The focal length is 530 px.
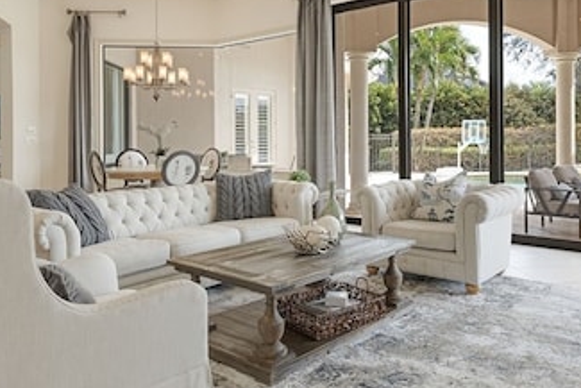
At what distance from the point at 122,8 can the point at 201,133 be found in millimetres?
2969

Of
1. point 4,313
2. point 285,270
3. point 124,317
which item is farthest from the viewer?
point 285,270

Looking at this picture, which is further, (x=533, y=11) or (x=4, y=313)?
(x=533, y=11)

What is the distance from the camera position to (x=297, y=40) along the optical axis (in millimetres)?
6578

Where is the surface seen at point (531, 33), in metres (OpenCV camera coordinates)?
(2.50, -1.67, 5.19)

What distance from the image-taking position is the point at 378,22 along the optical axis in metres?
6.41

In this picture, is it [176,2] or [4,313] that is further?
[176,2]

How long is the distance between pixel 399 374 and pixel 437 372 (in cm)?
19

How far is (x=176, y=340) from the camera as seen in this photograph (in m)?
2.05

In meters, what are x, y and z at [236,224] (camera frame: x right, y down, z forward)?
(-0.44, 0.24, 4.53)

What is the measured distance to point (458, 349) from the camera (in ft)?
9.65

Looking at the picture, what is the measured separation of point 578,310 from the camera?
3451 mm

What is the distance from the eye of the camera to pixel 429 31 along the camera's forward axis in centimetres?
598

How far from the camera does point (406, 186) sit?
4689 millimetres

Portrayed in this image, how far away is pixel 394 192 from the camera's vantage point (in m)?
4.54

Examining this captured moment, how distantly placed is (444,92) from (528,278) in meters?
2.48

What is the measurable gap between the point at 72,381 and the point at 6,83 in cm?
652

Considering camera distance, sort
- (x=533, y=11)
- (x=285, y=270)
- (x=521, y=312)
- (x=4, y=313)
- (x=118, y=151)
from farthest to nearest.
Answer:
(x=118, y=151), (x=533, y=11), (x=521, y=312), (x=285, y=270), (x=4, y=313)

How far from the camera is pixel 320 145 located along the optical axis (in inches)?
255

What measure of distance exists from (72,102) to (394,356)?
20.3ft

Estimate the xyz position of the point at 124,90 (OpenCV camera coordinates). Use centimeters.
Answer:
(-291, -186, 938)

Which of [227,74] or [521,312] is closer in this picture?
[521,312]

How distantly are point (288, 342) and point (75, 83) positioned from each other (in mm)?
5811
